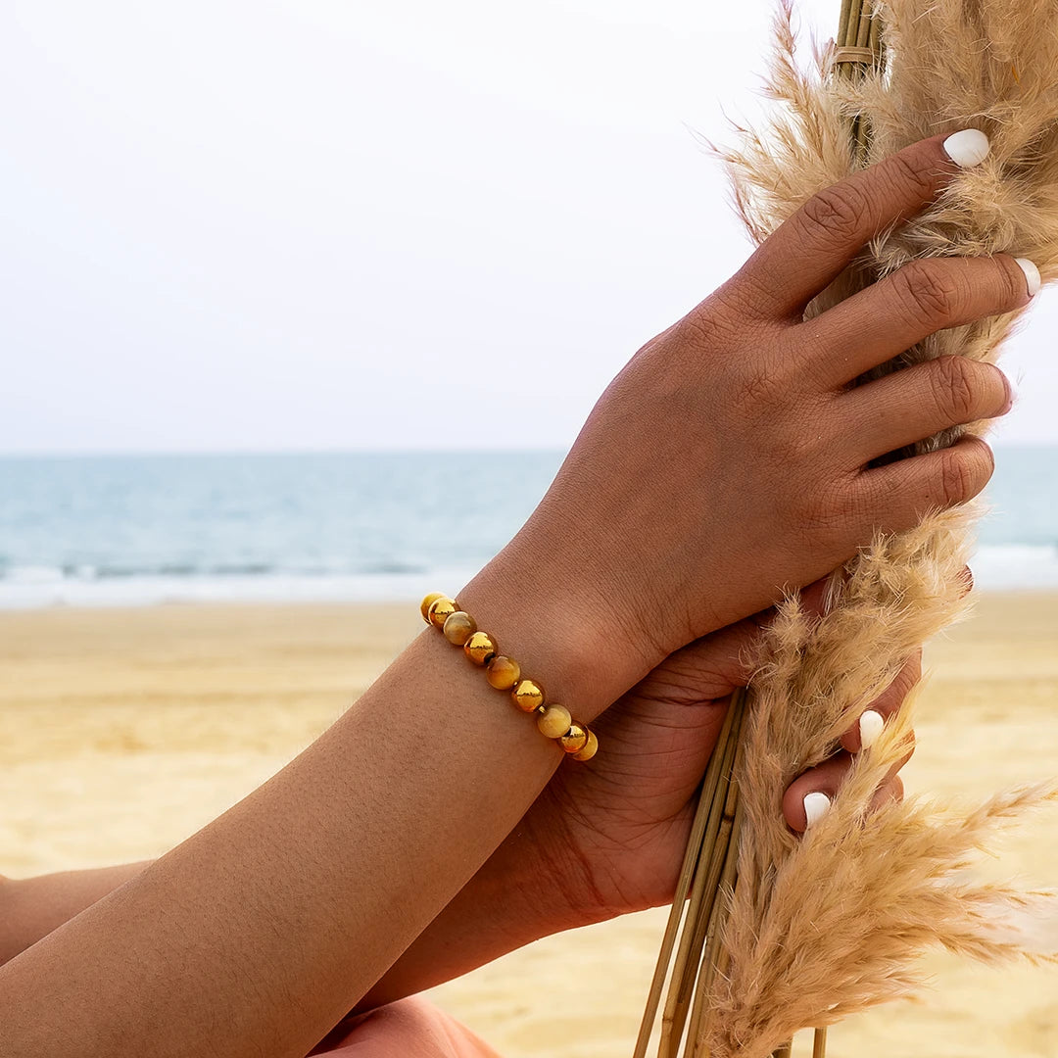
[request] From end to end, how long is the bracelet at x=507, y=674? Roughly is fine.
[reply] 63mm.
